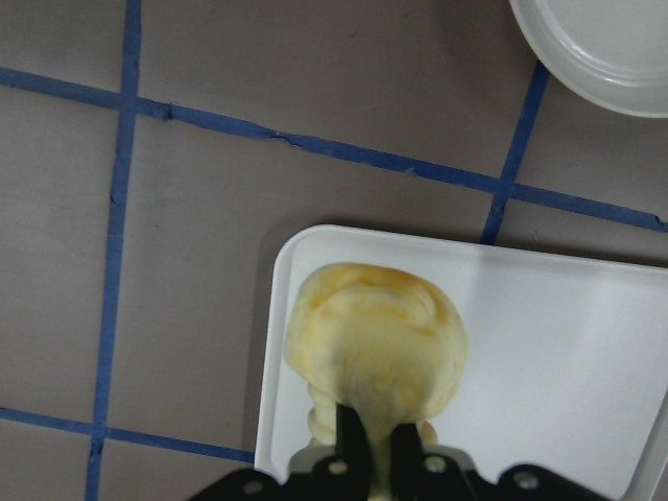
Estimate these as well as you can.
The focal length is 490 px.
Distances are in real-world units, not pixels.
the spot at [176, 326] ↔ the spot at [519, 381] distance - 24.3 cm
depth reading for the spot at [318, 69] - 28.5 cm
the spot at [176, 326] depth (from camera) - 33.3 cm
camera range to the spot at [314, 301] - 16.6 cm
